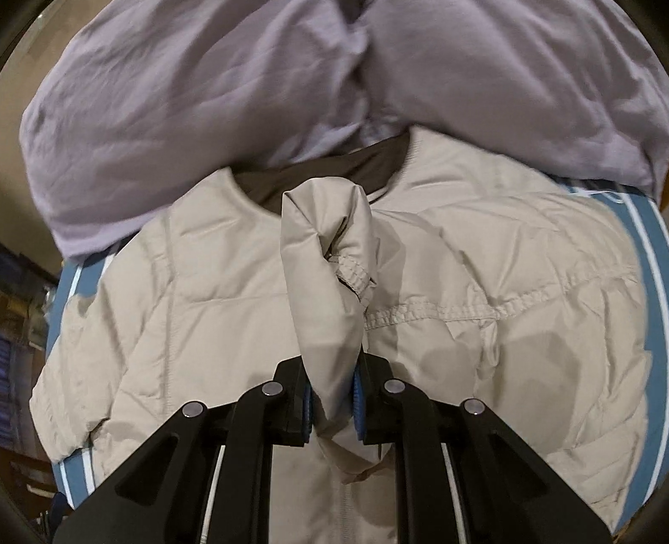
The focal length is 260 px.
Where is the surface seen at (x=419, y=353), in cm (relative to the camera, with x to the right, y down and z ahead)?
(4.4, 4.2, 12.4)

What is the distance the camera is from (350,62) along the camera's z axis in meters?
0.176

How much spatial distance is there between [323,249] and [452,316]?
0.282ft

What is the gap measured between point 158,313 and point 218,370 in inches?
3.86

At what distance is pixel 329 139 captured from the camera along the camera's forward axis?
240mm

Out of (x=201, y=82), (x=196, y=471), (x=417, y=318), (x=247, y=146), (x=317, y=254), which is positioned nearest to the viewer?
(x=196, y=471)

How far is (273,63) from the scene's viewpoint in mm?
171

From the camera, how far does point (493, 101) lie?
0.508 ft

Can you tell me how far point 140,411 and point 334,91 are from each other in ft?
1.107

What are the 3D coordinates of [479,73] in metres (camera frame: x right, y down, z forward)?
(0.119, -0.162, 0.140)

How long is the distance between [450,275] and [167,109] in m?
0.274

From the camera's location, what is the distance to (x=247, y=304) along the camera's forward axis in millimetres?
196

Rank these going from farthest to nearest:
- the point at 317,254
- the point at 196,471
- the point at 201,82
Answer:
1. the point at 201,82
2. the point at 317,254
3. the point at 196,471

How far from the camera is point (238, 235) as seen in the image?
22.8 centimetres

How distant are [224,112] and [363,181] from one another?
148mm

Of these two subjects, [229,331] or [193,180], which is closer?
[229,331]

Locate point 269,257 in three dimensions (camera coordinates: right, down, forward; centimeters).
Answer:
(-5.6, -1.2, 21.7)

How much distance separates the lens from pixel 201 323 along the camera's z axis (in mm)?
193

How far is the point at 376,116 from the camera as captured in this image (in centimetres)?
22.7

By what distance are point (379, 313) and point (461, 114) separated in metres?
0.190

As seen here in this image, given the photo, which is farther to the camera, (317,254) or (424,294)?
(424,294)

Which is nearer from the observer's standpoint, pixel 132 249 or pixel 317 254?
pixel 317 254

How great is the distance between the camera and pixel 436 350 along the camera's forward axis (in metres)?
0.123
